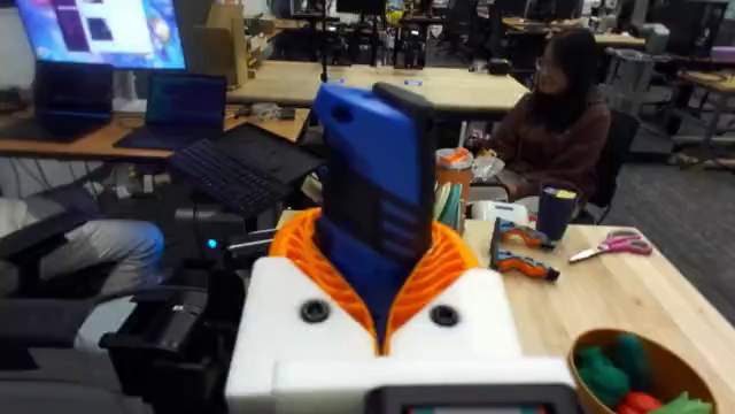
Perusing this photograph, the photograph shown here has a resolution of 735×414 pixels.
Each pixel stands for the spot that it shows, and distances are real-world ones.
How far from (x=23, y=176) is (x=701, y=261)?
3.831 metres

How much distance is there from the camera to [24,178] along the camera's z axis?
2.343 meters

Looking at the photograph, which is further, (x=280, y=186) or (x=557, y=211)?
(x=280, y=186)

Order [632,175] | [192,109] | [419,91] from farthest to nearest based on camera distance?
[632,175], [419,91], [192,109]

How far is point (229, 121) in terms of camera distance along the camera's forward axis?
1.891 meters

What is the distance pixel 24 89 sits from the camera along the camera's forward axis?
7.040 feet

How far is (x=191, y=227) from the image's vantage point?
5.255 feet

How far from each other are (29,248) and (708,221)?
3.576 meters

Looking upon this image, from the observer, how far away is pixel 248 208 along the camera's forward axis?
0.956m

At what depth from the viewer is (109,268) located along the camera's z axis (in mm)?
1609

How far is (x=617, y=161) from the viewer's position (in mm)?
1772

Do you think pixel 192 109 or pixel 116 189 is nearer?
pixel 192 109

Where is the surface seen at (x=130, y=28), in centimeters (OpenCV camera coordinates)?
(-110.5, -79.0, 191.6)

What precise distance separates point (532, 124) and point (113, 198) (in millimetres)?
2742

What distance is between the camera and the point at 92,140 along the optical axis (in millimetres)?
1650

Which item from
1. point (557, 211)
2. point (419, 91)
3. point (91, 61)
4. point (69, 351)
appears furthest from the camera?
point (419, 91)

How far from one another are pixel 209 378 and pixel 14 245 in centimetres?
122.4

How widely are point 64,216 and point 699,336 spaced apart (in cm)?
164.1

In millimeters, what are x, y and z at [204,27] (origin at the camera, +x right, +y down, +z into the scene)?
(-975, -1015, 2445)

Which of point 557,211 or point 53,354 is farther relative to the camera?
point 557,211

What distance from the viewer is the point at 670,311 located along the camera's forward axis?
0.686m

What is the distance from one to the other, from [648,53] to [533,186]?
3.656 meters

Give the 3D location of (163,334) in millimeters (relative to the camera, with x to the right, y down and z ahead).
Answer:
(-165, 105, 332)
